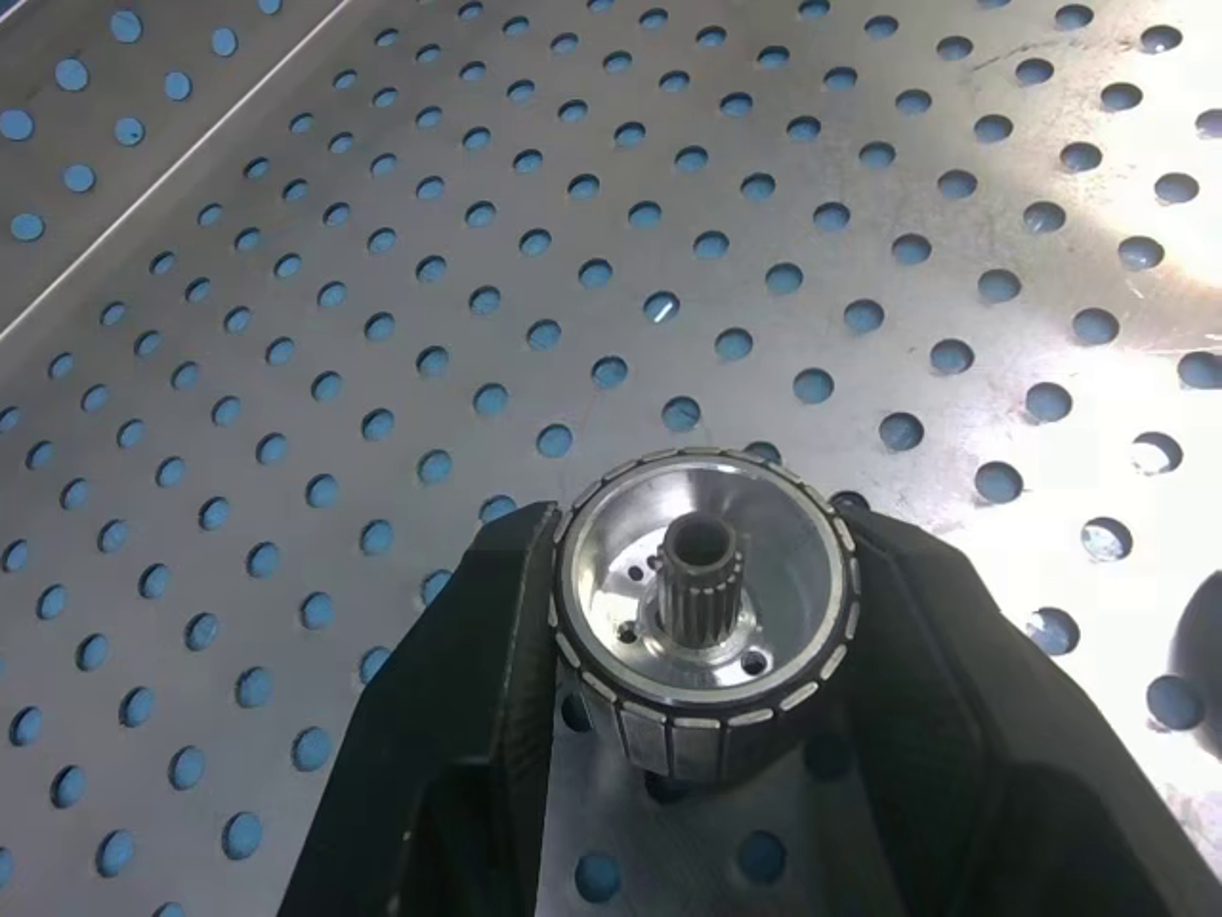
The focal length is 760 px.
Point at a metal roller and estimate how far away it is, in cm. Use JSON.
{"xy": [701, 610], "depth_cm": 8.7}
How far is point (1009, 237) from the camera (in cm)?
12.7
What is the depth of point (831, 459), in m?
0.12
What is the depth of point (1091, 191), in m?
0.13
